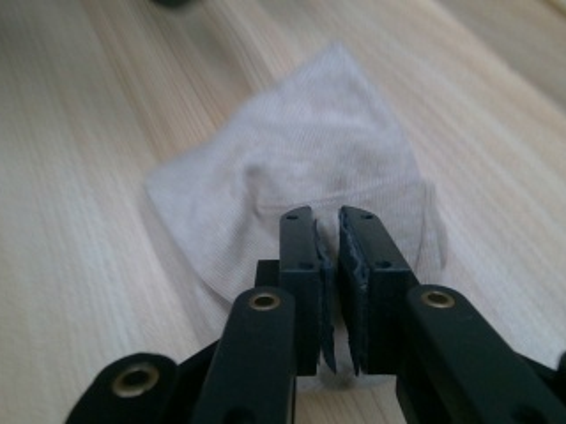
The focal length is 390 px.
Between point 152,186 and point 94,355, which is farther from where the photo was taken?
point 152,186

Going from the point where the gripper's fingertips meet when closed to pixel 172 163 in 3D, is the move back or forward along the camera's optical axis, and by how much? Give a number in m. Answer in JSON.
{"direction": "forward", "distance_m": 0.038}

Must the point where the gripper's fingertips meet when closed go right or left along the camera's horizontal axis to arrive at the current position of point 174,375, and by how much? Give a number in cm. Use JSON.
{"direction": "left", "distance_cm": 2.6}

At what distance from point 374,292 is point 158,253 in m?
0.094

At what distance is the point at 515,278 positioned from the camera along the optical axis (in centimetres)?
12.5

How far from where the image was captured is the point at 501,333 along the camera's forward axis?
0.118 m

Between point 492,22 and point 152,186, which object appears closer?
point 152,186

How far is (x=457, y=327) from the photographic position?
53 millimetres

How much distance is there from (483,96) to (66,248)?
0.572 feet

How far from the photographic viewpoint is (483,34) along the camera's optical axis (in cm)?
17.2

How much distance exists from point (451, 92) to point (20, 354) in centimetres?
18.6

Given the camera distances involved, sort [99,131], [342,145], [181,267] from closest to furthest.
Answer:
[342,145]
[181,267]
[99,131]

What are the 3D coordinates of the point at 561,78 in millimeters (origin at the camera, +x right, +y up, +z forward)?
(118, 57, 159)

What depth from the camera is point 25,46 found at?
0.615 ft

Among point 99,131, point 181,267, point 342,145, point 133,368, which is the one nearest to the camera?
point 133,368

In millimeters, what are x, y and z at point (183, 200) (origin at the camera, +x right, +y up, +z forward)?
(-31, 4, 120)

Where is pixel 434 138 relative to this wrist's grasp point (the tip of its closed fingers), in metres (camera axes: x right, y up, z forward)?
(0.048, 0.036, 0.038)

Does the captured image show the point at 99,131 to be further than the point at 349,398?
Yes

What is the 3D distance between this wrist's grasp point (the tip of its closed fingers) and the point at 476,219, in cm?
6.2

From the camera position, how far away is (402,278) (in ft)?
0.210

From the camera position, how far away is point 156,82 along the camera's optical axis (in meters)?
0.172

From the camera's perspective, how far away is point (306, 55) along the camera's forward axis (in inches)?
6.83

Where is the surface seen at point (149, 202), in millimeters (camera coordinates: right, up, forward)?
(-50, 4, 146)

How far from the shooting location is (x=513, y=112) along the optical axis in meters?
0.153

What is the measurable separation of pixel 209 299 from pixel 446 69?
0.137 metres

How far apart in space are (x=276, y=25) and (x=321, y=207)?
0.121 m

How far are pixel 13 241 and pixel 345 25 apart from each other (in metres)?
0.167
